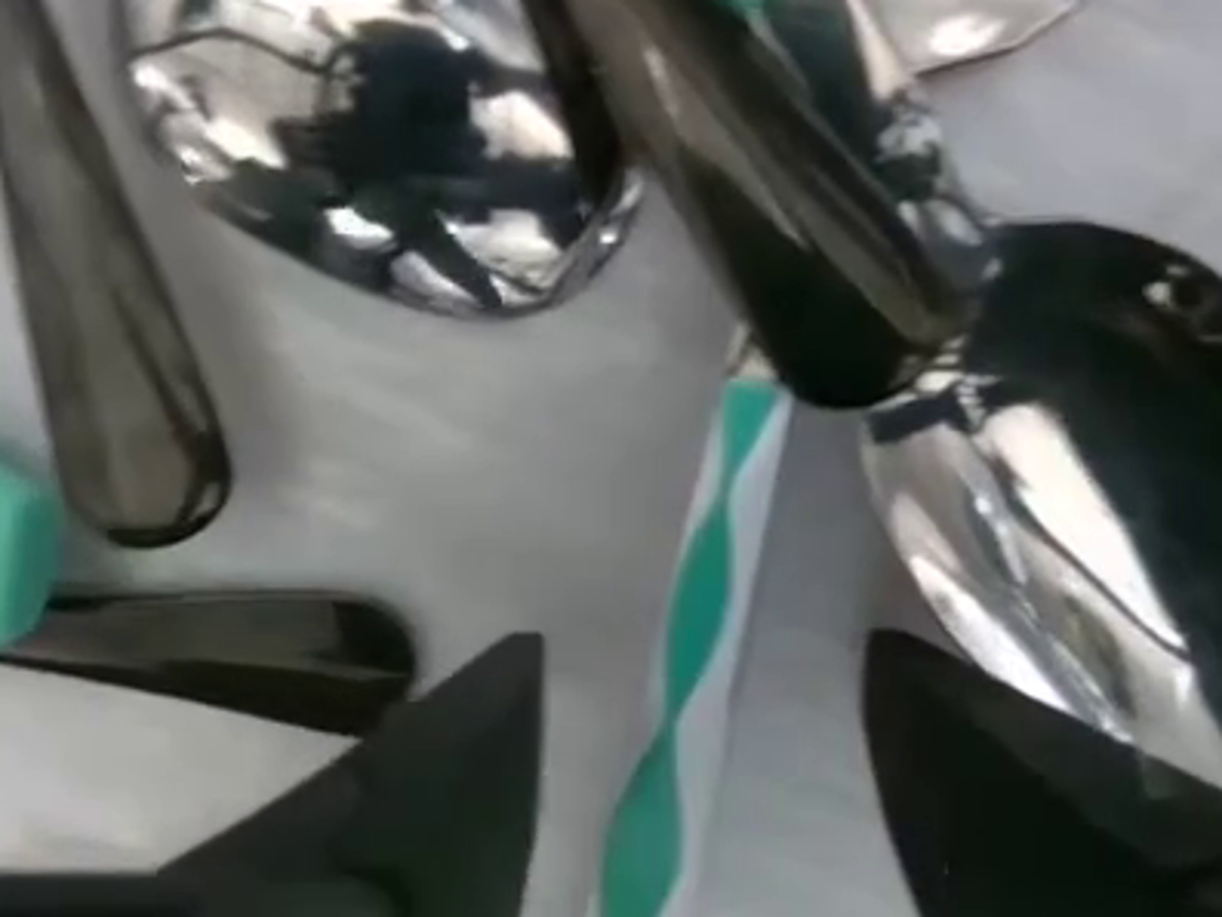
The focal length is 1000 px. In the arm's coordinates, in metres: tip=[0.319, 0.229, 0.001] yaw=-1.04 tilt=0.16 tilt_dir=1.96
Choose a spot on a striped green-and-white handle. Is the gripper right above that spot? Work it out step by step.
Striped green-and-white handle: pixel (700, 663)
Going straight down, the gripper lands at: (700, 665)
Gap right in the image ≈ 0.001 m
Gap up in the image ≈ 0.001 m
Image right, in the arm's axes = (cos(yaw), sin(yaw)) = (cos(-1.04), sin(-1.04)) = (0.506, -0.862)
Image up, in the arm's axes = (-sin(yaw), cos(yaw)) = (0.862, 0.506)
Move = gap right × image right + gap up × image up = 0.001 × (0.506, -0.862) + 0.001 × (0.862, 0.506) = (0.001, 0.000) m
Target = tip + move = (0.319, 0.229) + (0.001, 0.000) = (0.320, 0.229) m
Distance to move = √(0.001² + 0.000²) = 0.001 m
Lined up (within 0.02 m)? 0.001 < 0.02, so yes
